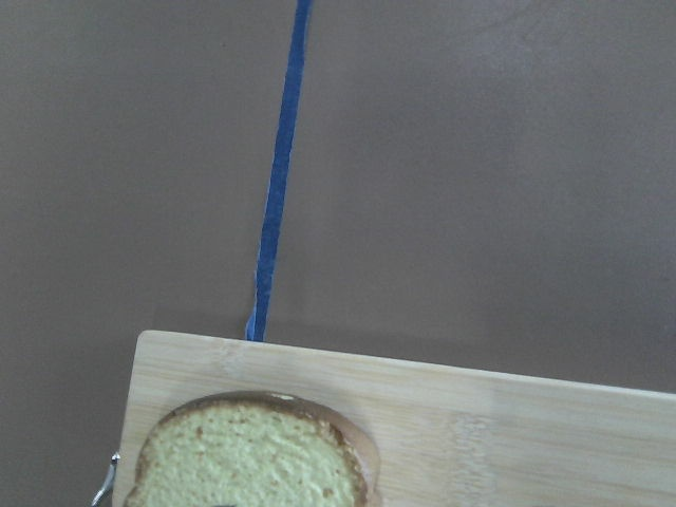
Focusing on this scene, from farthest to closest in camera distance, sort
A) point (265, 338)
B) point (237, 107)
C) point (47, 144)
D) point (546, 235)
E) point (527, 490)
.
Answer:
point (47, 144), point (237, 107), point (265, 338), point (546, 235), point (527, 490)

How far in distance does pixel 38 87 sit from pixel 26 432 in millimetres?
209

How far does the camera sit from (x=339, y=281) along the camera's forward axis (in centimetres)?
24.4

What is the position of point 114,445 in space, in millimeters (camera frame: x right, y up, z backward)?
(-118, -102, -256)

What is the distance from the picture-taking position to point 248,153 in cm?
26.7

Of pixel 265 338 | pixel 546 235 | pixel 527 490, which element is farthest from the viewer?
pixel 265 338

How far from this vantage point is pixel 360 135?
25.4 centimetres

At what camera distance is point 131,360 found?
26.2 centimetres

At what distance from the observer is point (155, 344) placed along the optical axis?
24.4cm

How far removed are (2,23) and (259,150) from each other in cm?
21.5

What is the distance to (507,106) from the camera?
23.9 centimetres

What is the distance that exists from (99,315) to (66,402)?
5.1 cm

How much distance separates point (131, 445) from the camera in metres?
0.238

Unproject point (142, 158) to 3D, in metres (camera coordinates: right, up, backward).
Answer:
(-0.114, 0.054, -0.282)

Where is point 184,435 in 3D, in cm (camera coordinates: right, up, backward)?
(-6.7, -8.0, -21.2)

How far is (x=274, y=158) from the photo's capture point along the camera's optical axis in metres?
0.263

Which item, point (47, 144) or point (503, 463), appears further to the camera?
point (47, 144)

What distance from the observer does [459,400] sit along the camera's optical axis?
20.8 centimetres

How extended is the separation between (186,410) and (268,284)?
2.82 inches

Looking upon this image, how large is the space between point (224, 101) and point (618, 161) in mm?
204

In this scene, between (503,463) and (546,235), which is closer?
(503,463)

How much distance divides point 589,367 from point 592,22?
6.45 inches

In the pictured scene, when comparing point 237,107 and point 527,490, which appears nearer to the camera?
point 527,490
